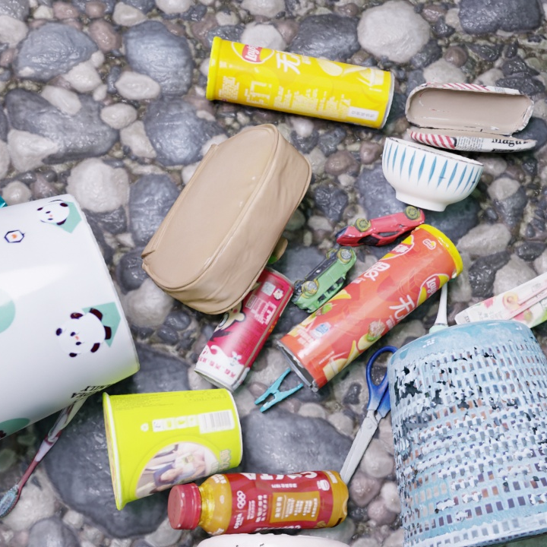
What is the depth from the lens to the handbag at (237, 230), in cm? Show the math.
Edge pixels: (279, 131), (172, 297)
Physical size across the line of sight ≈ 21.0 cm
Size in the image = √((279 − 172)² + (297 − 131)²) = 197 px
Focal length ≈ 700 px
Distance = focal length × physical size ÷ size in the image = 700 × 21.0 ÷ 197 = 74.6 cm
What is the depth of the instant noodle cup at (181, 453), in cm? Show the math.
Edge pixels: (107, 449), (243, 449)
Physical size across the line of sight ≈ 13.4 cm
Size in the image = 243 − 107 = 136 px
Distance = focal length × physical size ÷ size in the image = 700 × 13.4 ÷ 136 = 69.0 cm
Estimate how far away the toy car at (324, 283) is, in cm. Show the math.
Edge pixels: (294, 304), (355, 253)
Physical size across the line of sight ≈ 8.9 cm
Size in the image = √((355 − 294)² + (304 − 253)²) = 80 px
Distance = focal length × physical size ÷ size in the image = 700 × 8.9 ÷ 80 = 77.9 cm
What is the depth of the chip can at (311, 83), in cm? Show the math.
Edge pixels: (208, 67), (392, 100)
Physical size across the line of sight ≈ 22.1 cm
Size in the image = √((392 − 208)² + (100 − 67)²) = 187 px
Distance = focal length × physical size ÷ size in the image = 700 × 22.1 ÷ 187 = 82.7 cm
